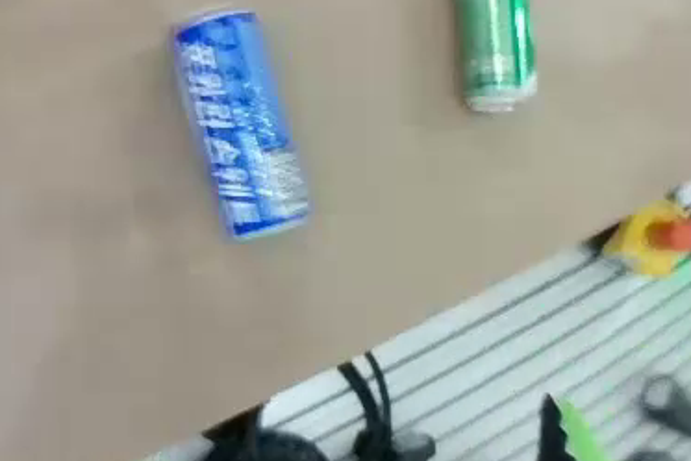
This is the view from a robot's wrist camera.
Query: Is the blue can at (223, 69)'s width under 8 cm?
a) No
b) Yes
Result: b)
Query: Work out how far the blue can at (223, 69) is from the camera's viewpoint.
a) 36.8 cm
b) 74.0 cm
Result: a)
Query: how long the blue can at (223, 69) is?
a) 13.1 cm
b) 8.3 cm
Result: a)
